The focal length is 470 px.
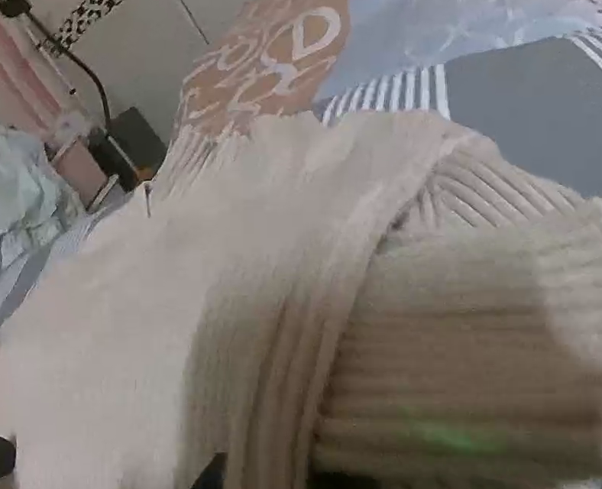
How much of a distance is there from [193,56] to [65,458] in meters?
2.52

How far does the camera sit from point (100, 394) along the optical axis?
196 millimetres

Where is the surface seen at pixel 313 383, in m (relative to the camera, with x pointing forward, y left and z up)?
(0.098, -0.002, -0.030)

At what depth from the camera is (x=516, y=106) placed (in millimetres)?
223

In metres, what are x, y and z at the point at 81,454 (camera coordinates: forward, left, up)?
(0.179, 0.103, -0.085)

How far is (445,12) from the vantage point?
0.77 meters

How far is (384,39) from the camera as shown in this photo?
85.3 centimetres

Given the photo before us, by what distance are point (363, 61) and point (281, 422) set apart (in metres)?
0.85

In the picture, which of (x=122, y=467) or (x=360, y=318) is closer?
(x=360, y=318)

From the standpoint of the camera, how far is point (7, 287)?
1.736ft

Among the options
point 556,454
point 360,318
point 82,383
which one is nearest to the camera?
point 556,454

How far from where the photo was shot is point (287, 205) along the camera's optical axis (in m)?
0.23

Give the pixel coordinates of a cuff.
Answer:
(531, 341)

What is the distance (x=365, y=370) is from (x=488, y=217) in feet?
0.27

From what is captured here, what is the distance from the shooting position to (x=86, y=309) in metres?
0.26

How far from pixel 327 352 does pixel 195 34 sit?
2.56 metres

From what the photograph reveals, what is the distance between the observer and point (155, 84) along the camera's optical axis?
8.343 ft

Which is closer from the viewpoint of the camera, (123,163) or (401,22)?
(401,22)
